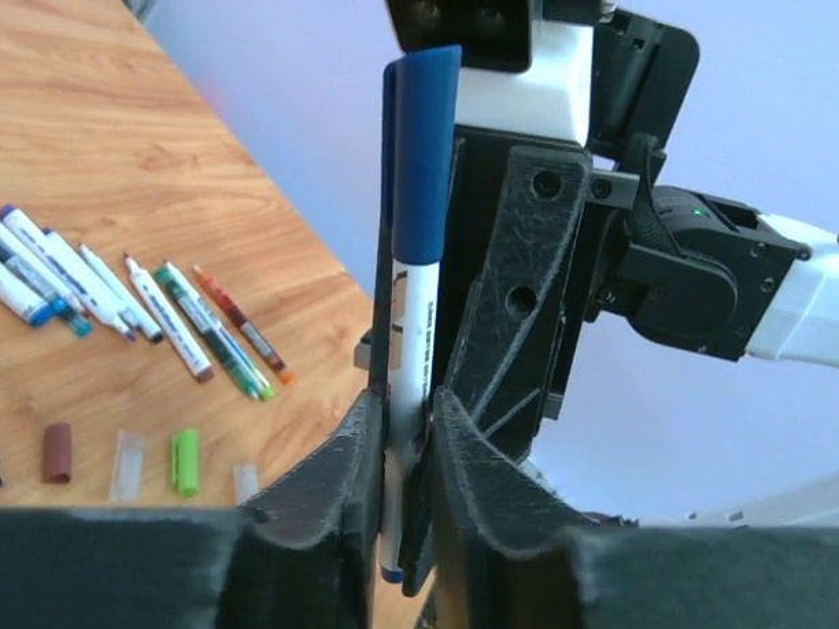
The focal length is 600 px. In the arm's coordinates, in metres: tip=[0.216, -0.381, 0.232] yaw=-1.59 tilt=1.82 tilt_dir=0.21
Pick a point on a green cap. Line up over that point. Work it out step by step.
Green cap: at (184, 444)
Spot straight below the gripper: below the picture
Error right in the picture ≈ 0.005 m
Error up in the picture ≈ 0.152 m
Picture right, in the arm's axes = (cos(yaw), sin(yaw)) = (cos(-1.59), sin(-1.59)) = (-0.019, -1.000)
Picture up, in the arm's axes = (-sin(yaw), cos(yaw)) = (1.000, -0.019)
Move = error right · picture right + error up · picture up = 0.005 · (-0.019, -1.000) + 0.152 · (1.000, -0.019) = (0.152, -0.008) m
Target = tip + move = (0.216, -0.381) + (0.152, -0.008) = (0.368, -0.389) m
Distance to move = √(0.152² + (-0.008)²) = 0.152 m
Lined up before moving (within 0.02 m)? 0.152 ≥ 0.02, so no
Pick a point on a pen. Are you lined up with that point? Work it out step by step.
Pen: at (148, 288)
Spot straight below the gripper: below the picture
Error right in the picture ≈ -0.067 m
Error up in the picture ≈ 0.252 m
Picture right, in the arm's axes = (cos(yaw), sin(yaw)) = (cos(-1.59), sin(-1.59)) = (-0.019, -1.000)
Picture up, in the arm's axes = (-sin(yaw), cos(yaw)) = (1.000, -0.019)
Move = error right · picture right + error up · picture up = -0.067 · (-0.019, -1.000) + 0.252 · (1.000, -0.019) = (0.253, 0.062) m
Target = tip + move = (0.216, -0.381) + (0.253, 0.062) = (0.469, -0.319) m
Distance to move = √(0.253² + 0.062²) = 0.260 m
Lined up (within 0.02 m)? 0.260 ≥ 0.02, so no
